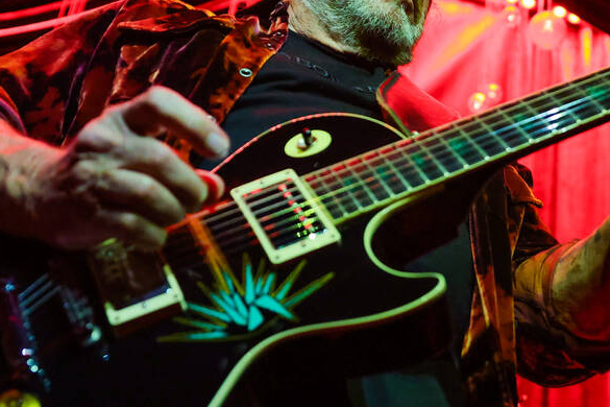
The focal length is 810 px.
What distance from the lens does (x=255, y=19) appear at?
178 centimetres

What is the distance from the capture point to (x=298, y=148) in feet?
4.25

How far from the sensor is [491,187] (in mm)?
1499

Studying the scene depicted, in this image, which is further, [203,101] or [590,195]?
[590,195]

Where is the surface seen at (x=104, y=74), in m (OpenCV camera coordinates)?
(-0.37, -0.24, 1.59)

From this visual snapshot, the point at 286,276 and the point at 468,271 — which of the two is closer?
the point at 286,276

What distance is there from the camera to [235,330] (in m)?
1.03

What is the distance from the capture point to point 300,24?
194 cm

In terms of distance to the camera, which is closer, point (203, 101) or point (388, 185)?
point (388, 185)

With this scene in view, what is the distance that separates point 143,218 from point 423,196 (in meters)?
0.43

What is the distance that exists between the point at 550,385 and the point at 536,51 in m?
3.71

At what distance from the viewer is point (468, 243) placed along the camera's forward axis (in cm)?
135

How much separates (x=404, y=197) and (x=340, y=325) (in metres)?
0.23

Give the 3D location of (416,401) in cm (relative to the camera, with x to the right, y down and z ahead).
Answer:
(16, 29, 116)

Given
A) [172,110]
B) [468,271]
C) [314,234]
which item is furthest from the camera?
[468,271]

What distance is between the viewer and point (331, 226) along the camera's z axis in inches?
44.5

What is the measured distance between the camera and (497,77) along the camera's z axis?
4.87 metres

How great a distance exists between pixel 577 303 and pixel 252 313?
0.68 m

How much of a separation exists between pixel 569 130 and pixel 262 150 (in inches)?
19.2

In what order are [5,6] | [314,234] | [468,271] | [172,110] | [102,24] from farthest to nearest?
1. [5,6]
2. [102,24]
3. [468,271]
4. [314,234]
5. [172,110]

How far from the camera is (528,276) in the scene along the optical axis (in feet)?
5.23

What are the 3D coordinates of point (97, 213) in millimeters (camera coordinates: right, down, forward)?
(-241, 13, 982)

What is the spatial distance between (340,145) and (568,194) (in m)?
3.80
